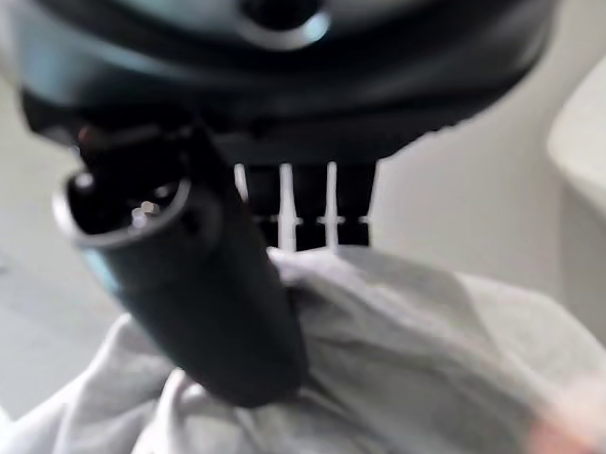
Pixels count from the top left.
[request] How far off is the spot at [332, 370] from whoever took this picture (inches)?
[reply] ~3.6 in
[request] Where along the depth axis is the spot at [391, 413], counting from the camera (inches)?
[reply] ~3.5 in
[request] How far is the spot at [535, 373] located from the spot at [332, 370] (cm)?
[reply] ~6.0 cm
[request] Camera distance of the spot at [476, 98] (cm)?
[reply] ~6.1 cm
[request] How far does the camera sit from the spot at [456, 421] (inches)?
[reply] ~3.4 in
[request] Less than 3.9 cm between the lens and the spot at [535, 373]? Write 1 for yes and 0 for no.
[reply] 0
